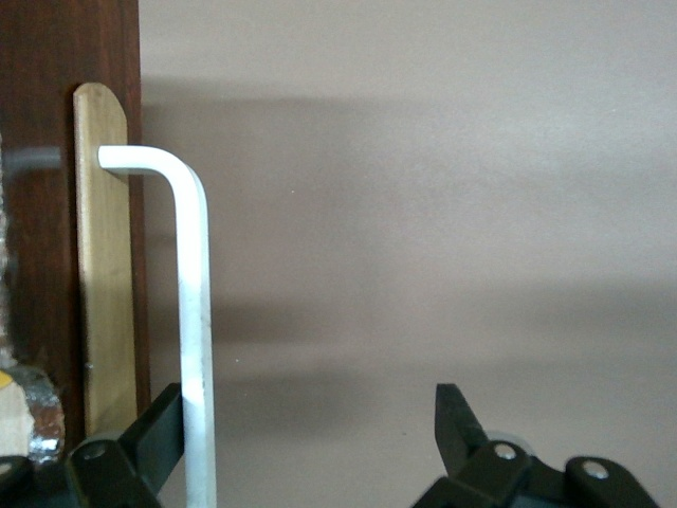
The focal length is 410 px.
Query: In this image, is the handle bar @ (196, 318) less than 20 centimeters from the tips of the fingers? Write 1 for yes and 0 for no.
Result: 1
